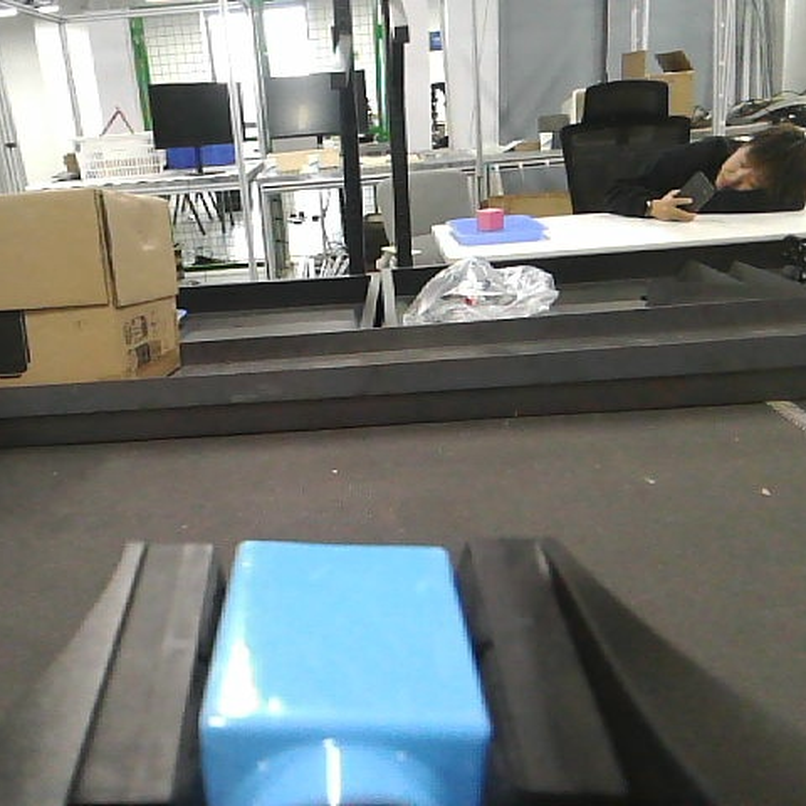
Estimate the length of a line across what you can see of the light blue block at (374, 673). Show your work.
True span ≈ 2.7 cm
Endpoints: (209, 673), (479, 673)
Apparent span = 479 - 209 = 270 px
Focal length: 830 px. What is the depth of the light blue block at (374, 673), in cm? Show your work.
Depth = focal length * true span / apparent span = 830 * 2.7 / 270 = 8.3 cm
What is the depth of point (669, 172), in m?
2.17
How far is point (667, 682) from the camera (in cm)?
8.2
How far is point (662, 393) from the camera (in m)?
0.91
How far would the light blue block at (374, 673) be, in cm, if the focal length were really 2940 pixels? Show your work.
Depth = focal length * true span / apparent span = 2940 * 2.7 / 270 = 29.4 cm
